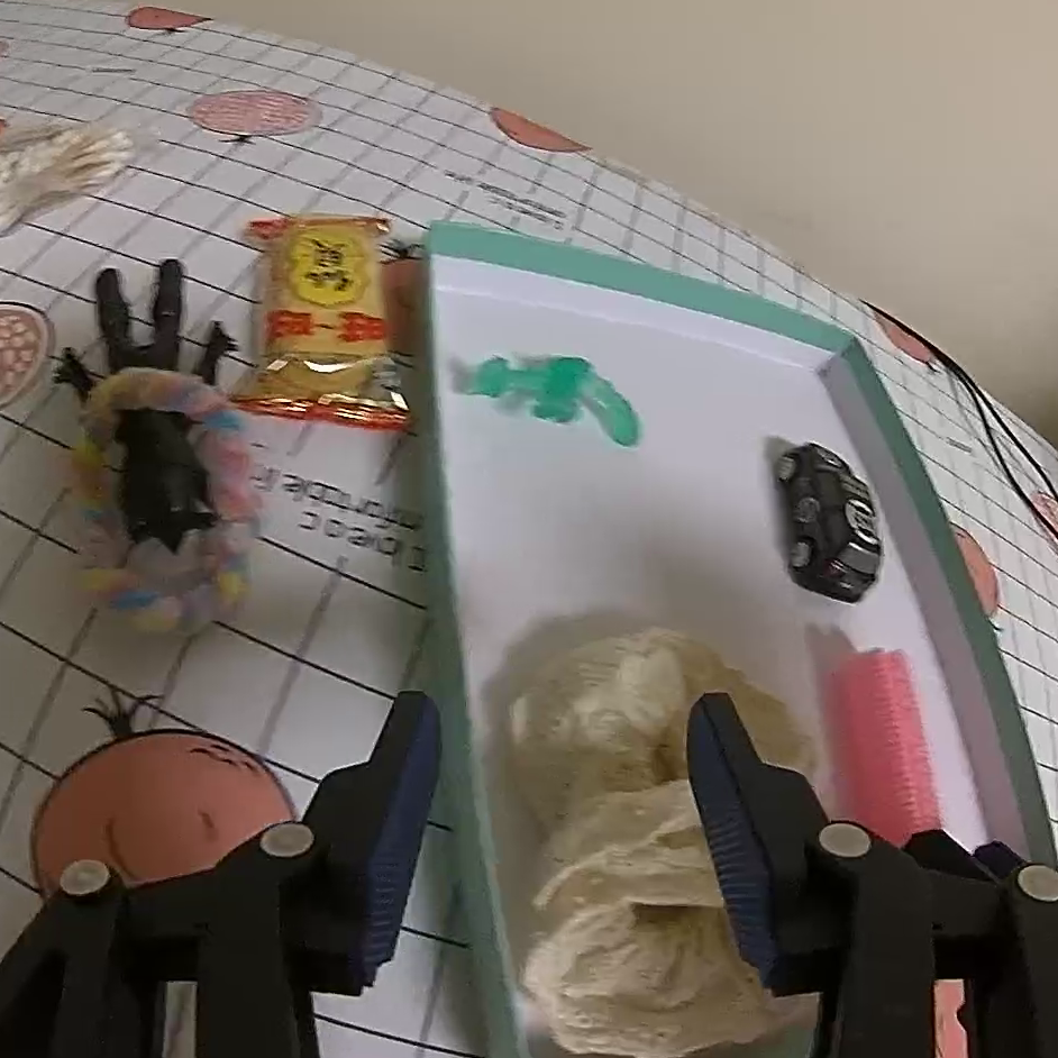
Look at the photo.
To crop away whatever lies beyond the green toy, on the side opposite the yellow snack packet @ (326,312), which edge of the image would you trim, right or left?
[a] right [b] left
[a]
Which image half, right or left, should the arm drop a lid in so it is on the other side from the black toy car?
[a] left [b] right
[a]
If the camera photo were rotated 360 degrees, which side of the pink comb-like clip would the yellow snack packet @ (326,312) appear on: right or left?
[a] right [b] left
[b]
If a zoomed-in crop is centered on the green toy and I want it on the pink comb-like clip instead, which way do I slide the crop, left or right?
[a] left [b] right
[b]
Using the usual image convention with the origin at the top-left corner, which has a smaller row index: the green toy or the pink comb-like clip?
[a] the pink comb-like clip [b] the green toy
[b]
